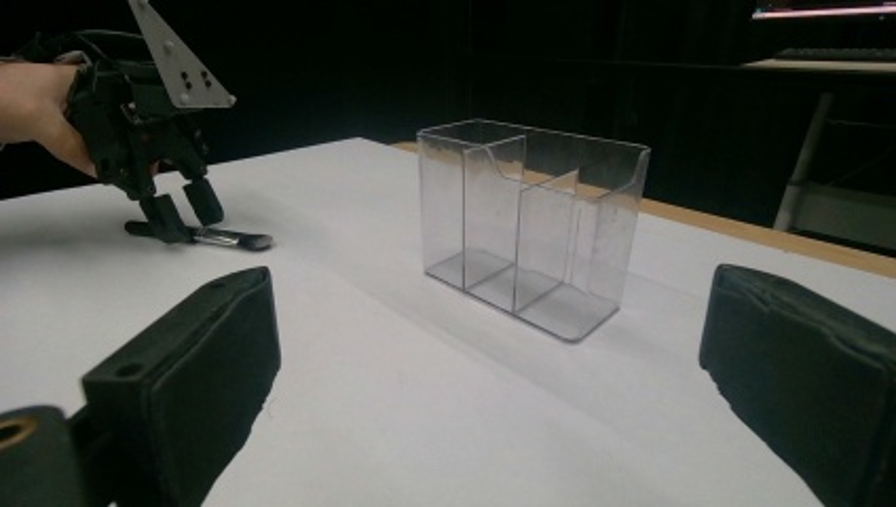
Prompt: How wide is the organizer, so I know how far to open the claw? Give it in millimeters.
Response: 134 mm.

